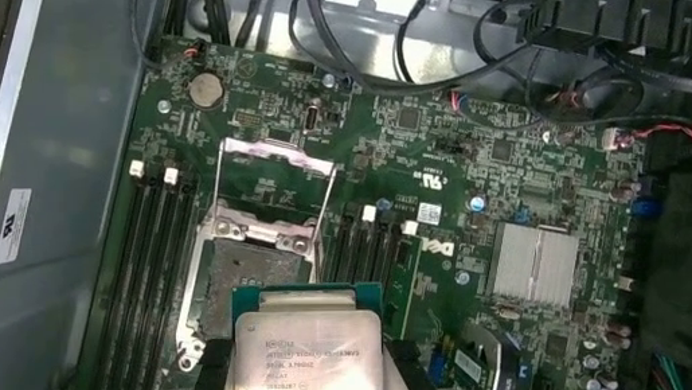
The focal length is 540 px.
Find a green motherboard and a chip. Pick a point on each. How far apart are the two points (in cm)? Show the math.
Green motherboard: at (489, 231), depth ≈ 31.5 cm
Chip: at (501, 153), depth ≈ 31.8 cm
Offset across the image ≈ 4.7 cm
Depth offset = 31.8 − 31.5 = 0.3 cm
Total distance = √(offset across the image² + depth offset²) = √(4.7² + 0.3²) = 4.7 cm
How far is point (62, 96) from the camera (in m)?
0.23
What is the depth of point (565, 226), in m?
0.31
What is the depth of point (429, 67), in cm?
33.6
